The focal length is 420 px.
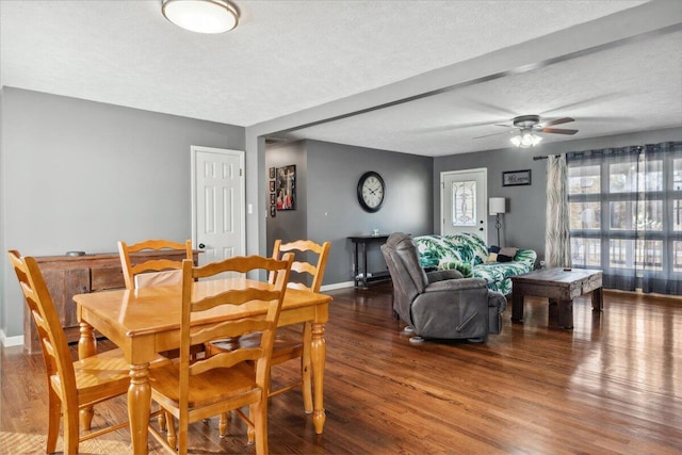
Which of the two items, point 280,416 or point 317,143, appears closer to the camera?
point 280,416

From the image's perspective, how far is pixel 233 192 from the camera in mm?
5508

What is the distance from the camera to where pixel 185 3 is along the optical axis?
2354 mm

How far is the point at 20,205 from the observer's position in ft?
13.1

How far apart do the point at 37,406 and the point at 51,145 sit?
263 cm

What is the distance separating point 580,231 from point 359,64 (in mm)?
5338

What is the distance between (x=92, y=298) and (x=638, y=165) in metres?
7.19

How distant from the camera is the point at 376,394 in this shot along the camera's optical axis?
2832 mm

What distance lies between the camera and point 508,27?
2.73 metres

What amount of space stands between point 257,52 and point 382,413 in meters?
2.67

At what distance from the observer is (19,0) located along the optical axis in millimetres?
2371

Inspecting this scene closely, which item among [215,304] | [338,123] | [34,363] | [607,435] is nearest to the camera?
[215,304]

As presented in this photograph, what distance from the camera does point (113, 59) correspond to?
324 centimetres

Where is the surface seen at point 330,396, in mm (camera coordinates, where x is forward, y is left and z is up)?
(2803, 68, -1131)

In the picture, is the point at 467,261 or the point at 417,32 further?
the point at 467,261

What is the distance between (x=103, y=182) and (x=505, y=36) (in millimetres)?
4073

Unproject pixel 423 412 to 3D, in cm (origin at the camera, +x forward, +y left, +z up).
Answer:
(256, -50, -113)

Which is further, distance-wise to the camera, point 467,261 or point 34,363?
point 467,261

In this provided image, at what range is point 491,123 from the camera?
5.68 meters

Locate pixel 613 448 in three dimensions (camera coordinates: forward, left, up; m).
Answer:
(2.15, -1.40, -1.13)

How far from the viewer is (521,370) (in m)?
3.27

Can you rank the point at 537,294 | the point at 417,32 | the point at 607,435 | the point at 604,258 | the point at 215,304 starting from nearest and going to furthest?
the point at 215,304
the point at 607,435
the point at 417,32
the point at 537,294
the point at 604,258

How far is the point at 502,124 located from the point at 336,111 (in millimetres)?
2640
